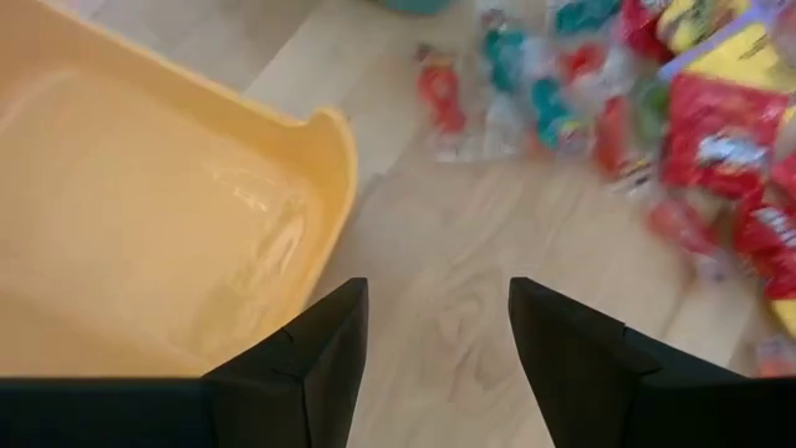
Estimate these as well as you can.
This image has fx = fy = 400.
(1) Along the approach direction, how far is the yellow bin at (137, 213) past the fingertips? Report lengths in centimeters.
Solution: 10.0 centimeters
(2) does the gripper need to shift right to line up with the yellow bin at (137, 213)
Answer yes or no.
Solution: no
